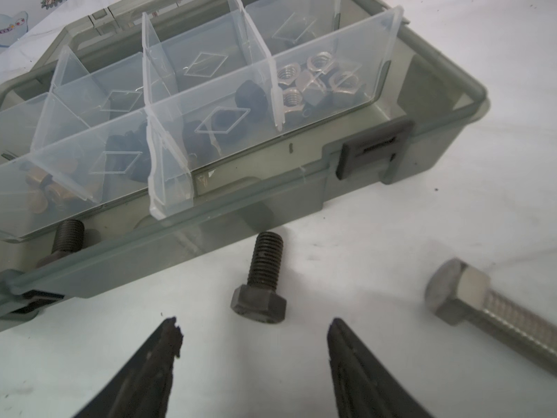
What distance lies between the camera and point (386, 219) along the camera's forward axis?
0.140 meters

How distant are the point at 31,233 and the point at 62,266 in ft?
0.346

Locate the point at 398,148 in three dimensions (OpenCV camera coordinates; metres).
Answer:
(0.051, -0.025, 0.108)

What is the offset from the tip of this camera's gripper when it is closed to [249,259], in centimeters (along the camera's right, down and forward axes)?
(-0.5, -1.8, 4.3)

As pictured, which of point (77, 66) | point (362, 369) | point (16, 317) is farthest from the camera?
point (77, 66)

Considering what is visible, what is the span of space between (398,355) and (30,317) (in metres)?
0.206

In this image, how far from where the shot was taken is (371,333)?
11.8 centimetres

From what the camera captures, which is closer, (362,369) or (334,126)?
(362,369)

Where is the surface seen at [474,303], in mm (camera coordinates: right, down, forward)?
(73, 33, 100)

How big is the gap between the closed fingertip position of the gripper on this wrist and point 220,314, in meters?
0.038

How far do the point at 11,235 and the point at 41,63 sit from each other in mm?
207

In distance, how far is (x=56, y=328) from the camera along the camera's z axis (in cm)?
13.2

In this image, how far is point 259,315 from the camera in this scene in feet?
0.352

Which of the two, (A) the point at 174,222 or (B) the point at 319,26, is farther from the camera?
(B) the point at 319,26

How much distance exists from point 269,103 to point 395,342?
0.134m

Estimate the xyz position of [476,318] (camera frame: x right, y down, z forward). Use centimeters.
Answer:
(7.8, 4.1, 10.6)

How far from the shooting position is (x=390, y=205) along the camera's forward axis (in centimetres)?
14.4

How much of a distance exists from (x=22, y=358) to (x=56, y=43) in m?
0.353

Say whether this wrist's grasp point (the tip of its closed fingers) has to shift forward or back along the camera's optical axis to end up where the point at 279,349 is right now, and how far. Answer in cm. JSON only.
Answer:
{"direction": "forward", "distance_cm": 2.3}

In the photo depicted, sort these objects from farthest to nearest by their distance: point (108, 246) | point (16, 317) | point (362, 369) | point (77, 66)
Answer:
point (77, 66), point (16, 317), point (108, 246), point (362, 369)

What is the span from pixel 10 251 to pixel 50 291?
0.090m

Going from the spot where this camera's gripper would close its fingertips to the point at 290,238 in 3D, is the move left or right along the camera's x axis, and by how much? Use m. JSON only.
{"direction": "right", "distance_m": 0.019}

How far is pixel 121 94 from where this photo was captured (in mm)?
161

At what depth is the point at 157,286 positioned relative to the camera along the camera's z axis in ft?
0.450

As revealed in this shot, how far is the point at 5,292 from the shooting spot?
0.320 feet

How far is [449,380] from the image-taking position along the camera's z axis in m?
0.110

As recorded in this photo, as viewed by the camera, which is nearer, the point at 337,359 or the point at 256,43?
the point at 337,359
